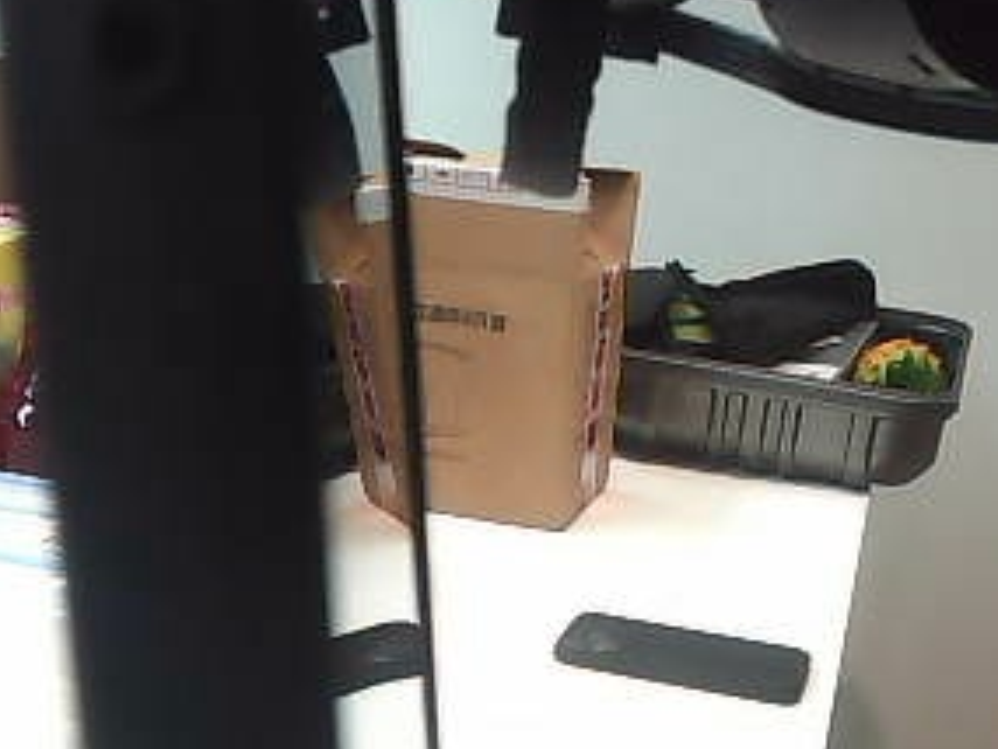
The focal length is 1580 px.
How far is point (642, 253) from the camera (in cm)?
224.4
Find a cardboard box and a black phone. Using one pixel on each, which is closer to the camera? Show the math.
Cardboard box: at (523, 271), depth ~ 127.7 cm
Black phone: at (646, 649), depth ~ 107.3 cm
Comparison: 107.3 < 127.7
Closer: black phone
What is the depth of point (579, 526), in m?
1.354
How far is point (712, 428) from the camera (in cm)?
154.6
